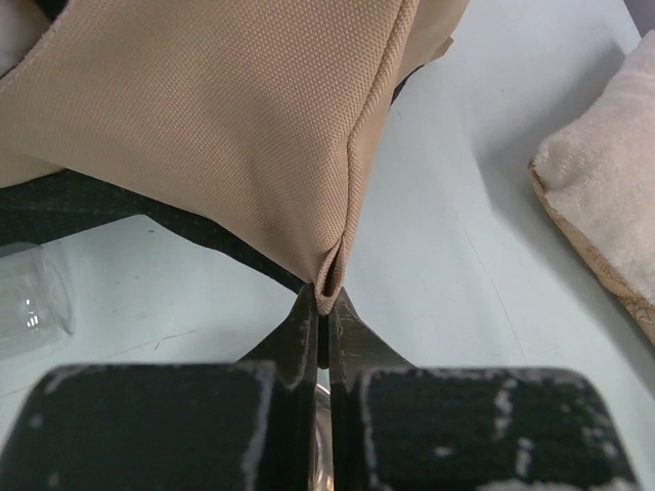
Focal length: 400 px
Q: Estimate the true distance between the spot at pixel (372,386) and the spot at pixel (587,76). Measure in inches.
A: 25.5 in
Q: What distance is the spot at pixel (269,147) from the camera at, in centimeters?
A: 12.6 cm
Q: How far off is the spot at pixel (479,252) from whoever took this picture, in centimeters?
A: 39.0 cm
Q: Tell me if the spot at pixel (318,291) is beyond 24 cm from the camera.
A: no
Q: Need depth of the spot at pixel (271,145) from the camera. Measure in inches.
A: 4.9 in
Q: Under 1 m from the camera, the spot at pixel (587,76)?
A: yes
